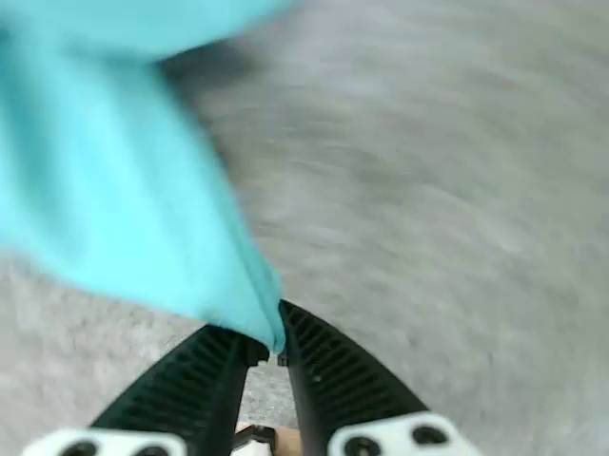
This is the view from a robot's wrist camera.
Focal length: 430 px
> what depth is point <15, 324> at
~20.6 centimeters
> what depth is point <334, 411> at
~8.5 centimeters
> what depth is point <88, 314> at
~20.1 centimeters
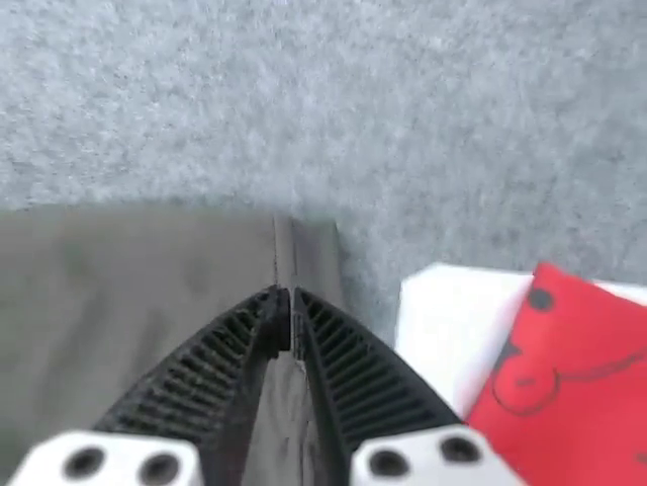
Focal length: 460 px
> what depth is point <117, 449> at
~7.4 centimeters
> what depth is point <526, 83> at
~19.6 centimeters
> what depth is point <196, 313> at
~18.5 centimeters
